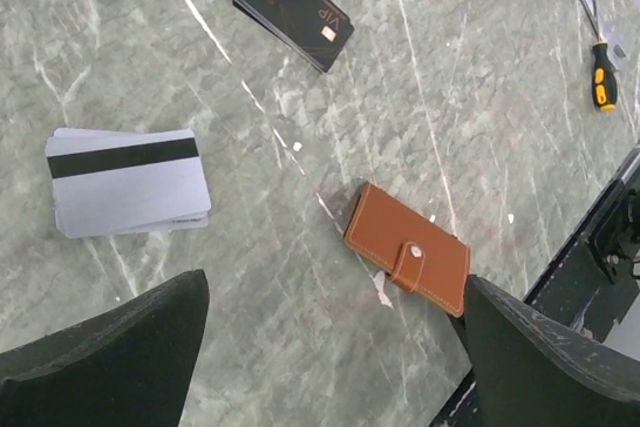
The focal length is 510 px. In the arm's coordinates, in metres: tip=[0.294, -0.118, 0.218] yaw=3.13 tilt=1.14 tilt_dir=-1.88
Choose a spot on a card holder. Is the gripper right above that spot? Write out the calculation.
Card holder: at (408, 249)
Where the gripper would land: (170, 296)
Offset right in the image: about 0.163 m
Offset up in the image: about 0.039 m
Image right, in the arm's axes = (cos(yaw), sin(yaw)) = (cos(3.13), sin(3.13)) = (-1.000, 0.012)
Image up, in the arm's axes = (-sin(yaw), cos(yaw)) = (-0.012, -1.000)
Move = offset right * image right + offset up * image up = 0.163 * (-1.000, 0.012) + 0.039 * (-0.012, -1.000) = (-0.163, -0.037) m
New position = tip + move = (0.294, -0.118) + (-0.163, -0.037) = (0.131, -0.155) m
Distance to move = sqrt((-0.163)^2 + (-0.037)^2) = 0.167 m
Lined up (within 0.02 m)? 0.167 >= 0.02, so no
